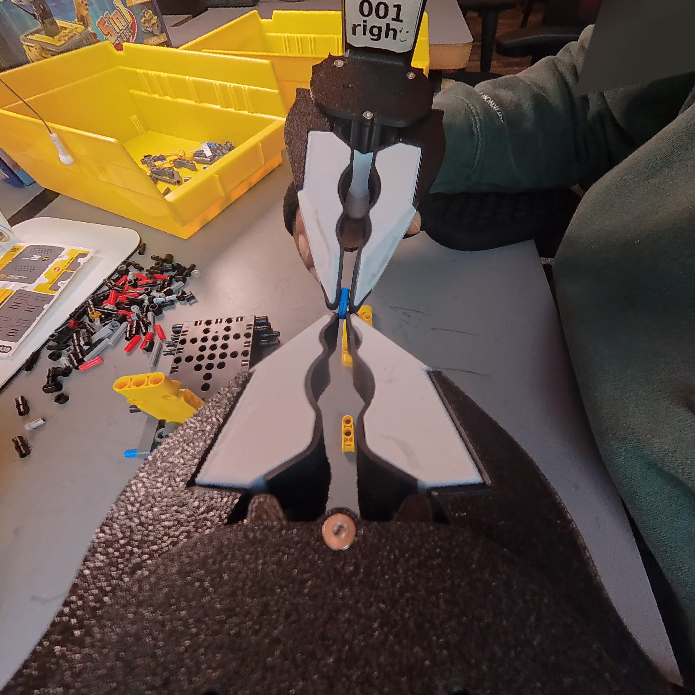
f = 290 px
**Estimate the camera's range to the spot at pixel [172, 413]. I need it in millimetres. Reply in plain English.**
Roughly 159 millimetres.

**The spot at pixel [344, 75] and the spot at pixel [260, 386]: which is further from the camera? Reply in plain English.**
The spot at pixel [344, 75].

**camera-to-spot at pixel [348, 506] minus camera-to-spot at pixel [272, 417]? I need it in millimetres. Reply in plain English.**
Around 96 millimetres, I think.

